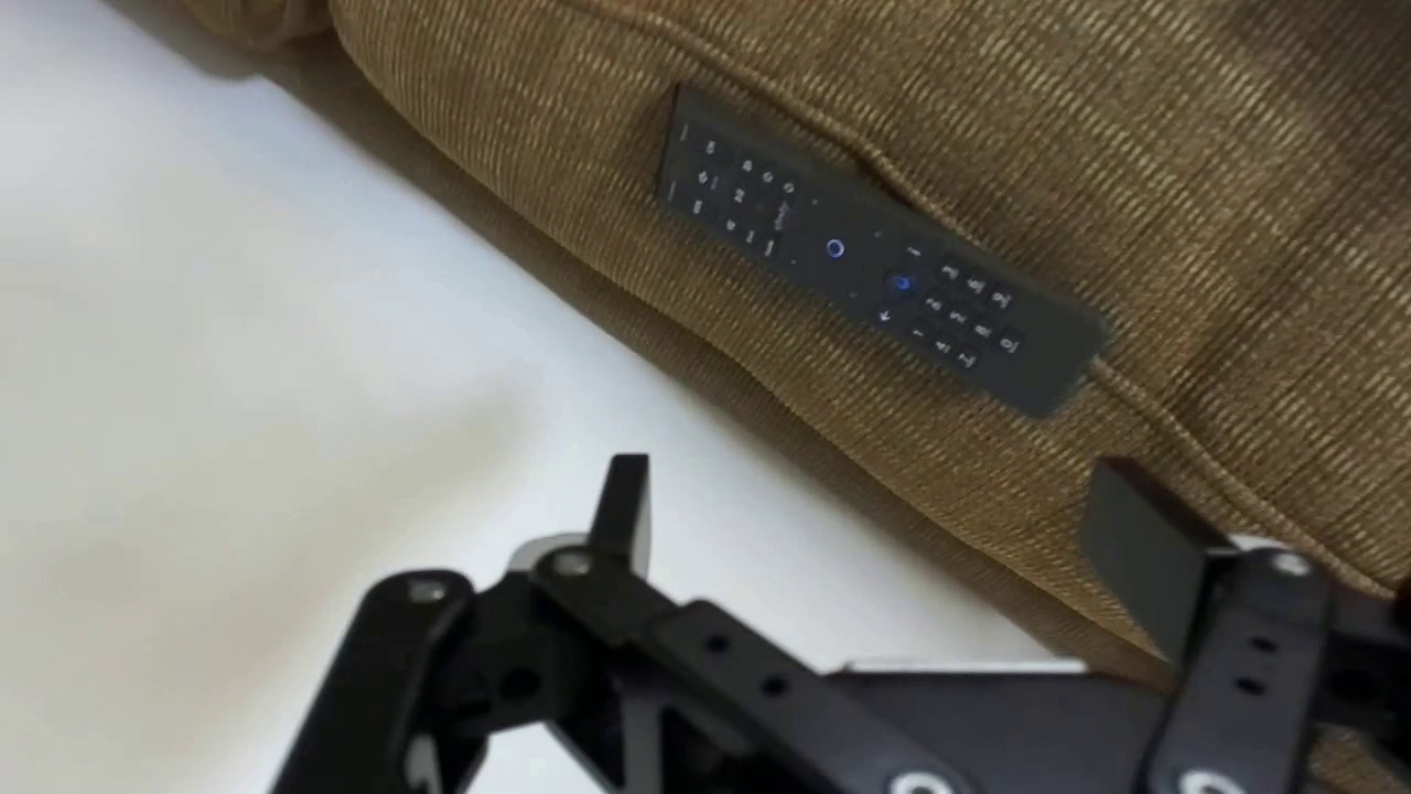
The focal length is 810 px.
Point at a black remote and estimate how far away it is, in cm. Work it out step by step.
Pixel: (882, 254)
Edges: (665, 141), (1080, 376)
Apparent size = sqrt((1080 - 665)^2 + (376 - 141)^2) = 477 px
Physical size ≈ 17.7 cm
Distance from the camera = focal length * physical size / apparent size = 810 * 17.7 / 477 = 30.1 cm
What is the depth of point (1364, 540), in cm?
27.7
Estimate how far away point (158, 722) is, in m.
0.427
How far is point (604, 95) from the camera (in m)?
0.318
